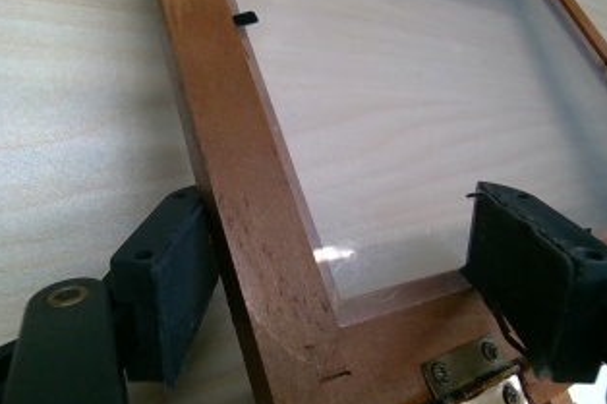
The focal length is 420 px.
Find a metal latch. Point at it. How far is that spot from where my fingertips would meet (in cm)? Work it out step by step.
Where the fingertips would meet: at (344, 219), depth ≈ 11.4 cm
Metal latch: at (472, 375), depth ≈ 8.6 cm
Ahead = object depth − fingertip depth = 8.6 − 11.4 = -2.8 cm
Right of the fingertips ≈ 2.4 cm
Down from the fingertips ≈ 3.1 cm
Total distance = √(ahead² + right² + down²) = √((-2.8)² + 2.4² + 3.1²) = 4.8 cm
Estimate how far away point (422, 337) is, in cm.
8.6
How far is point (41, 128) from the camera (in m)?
0.11
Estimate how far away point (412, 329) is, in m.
0.09
